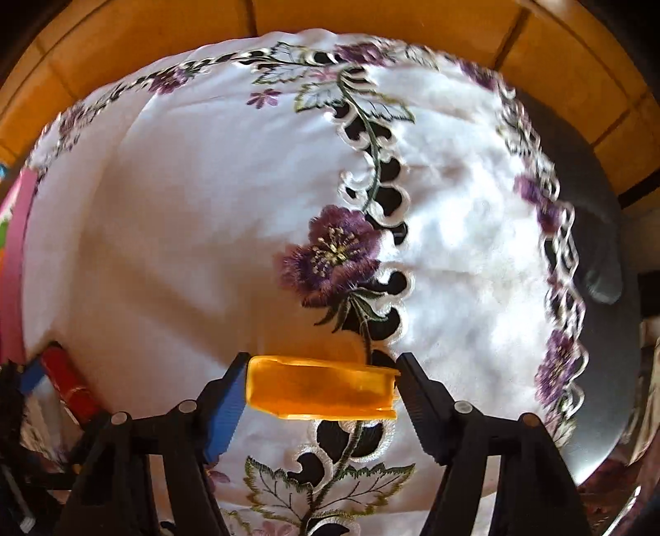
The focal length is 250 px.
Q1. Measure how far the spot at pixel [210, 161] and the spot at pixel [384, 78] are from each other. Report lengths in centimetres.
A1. 17.3 cm

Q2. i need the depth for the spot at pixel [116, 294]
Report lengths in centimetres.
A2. Approximately 12.9 cm.

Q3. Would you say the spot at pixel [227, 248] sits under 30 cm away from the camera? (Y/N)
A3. Y

